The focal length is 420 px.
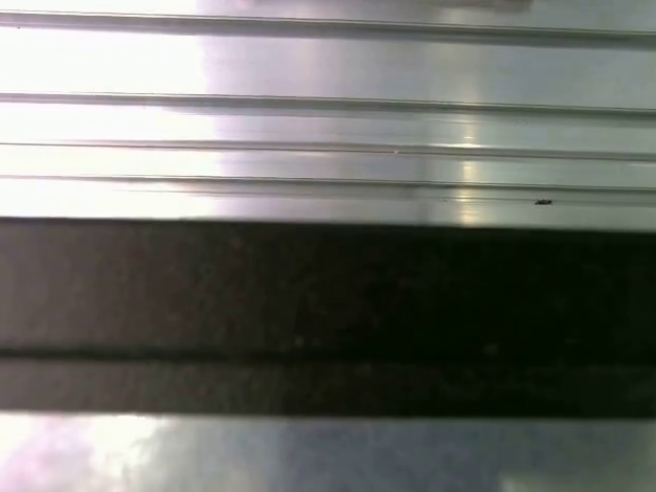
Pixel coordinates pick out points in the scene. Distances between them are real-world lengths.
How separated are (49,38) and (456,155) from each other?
20.7 centimetres

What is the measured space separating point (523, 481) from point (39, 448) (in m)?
0.204

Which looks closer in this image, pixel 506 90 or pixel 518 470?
pixel 518 470

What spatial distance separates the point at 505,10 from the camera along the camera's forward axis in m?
0.205

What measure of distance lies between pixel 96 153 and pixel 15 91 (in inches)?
1.85

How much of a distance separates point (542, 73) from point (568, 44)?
20 mm

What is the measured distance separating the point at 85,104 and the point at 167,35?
0.053 m

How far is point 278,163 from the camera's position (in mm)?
208

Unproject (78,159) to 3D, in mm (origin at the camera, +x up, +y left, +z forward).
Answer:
(43, 123, 204)

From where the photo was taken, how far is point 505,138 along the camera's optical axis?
209 mm

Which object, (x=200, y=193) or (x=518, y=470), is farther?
(x=200, y=193)

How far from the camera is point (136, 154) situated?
0.205 m

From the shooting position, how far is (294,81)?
0.664 feet

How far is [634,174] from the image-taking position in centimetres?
21.2

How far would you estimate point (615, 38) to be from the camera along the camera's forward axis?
0.208m

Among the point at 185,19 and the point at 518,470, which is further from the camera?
the point at 185,19

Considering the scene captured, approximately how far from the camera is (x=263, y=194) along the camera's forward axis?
0.676 feet

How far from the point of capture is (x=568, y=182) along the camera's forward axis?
0.692 feet

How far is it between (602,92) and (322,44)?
0.143m

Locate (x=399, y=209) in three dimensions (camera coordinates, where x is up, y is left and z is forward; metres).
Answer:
(0.018, -0.035, 0.207)

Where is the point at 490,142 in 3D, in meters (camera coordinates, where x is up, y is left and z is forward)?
(0.052, -0.082, 0.209)
